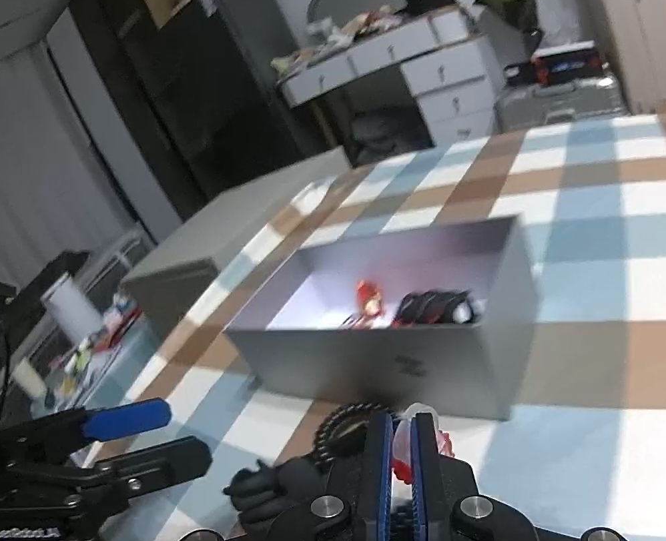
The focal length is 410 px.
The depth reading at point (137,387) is forty-two centimetres.
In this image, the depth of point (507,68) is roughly one hundred thirty-six centimetres.
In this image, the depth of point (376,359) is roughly twenty centimetres.
